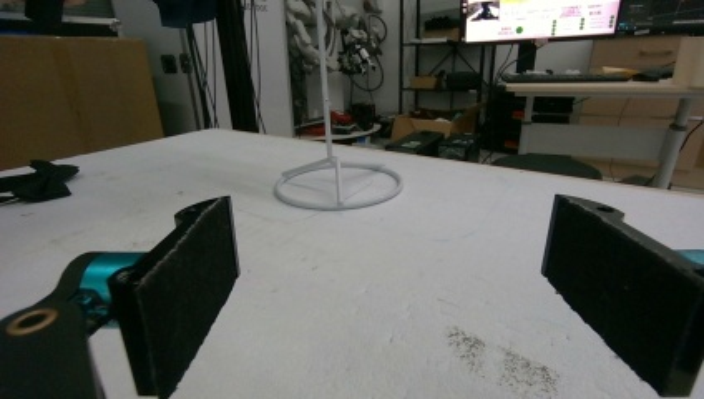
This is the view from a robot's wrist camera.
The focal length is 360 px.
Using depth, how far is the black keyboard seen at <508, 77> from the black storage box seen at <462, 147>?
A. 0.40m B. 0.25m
A
